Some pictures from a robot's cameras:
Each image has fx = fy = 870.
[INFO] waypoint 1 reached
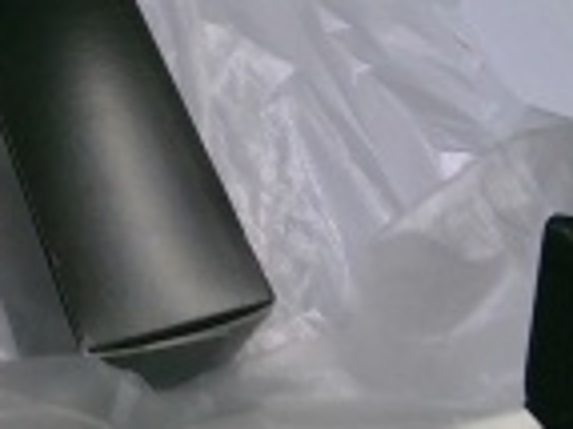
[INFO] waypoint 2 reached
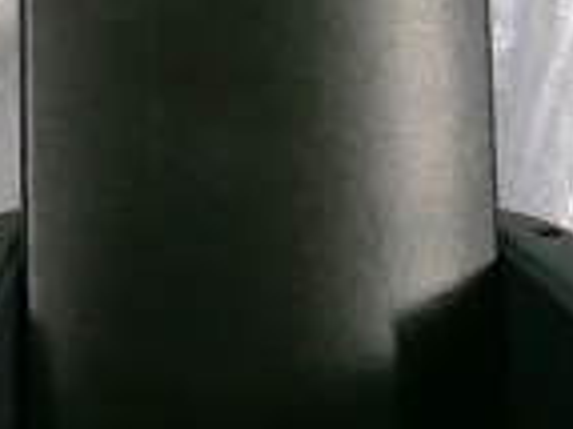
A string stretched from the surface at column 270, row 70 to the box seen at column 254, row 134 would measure 7 millimeters.
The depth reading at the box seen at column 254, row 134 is 86 millimeters.
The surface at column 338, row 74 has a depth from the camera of 88 millimeters.
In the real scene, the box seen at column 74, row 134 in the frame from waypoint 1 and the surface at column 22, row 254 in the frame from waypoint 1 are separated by 31 millimeters, point to point.
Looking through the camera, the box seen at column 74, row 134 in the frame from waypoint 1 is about 201 millimeters away.
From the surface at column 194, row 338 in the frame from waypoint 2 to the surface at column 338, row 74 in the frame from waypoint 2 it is 30 millimeters.
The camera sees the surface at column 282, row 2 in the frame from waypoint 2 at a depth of 88 millimeters.
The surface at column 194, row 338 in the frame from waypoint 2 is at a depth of 83 millimeters.
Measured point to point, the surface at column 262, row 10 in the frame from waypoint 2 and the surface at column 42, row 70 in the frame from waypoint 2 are 23 millimeters apart.
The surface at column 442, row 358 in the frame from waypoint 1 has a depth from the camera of 217 millimeters.
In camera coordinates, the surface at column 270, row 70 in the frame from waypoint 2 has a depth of 87 millimeters.
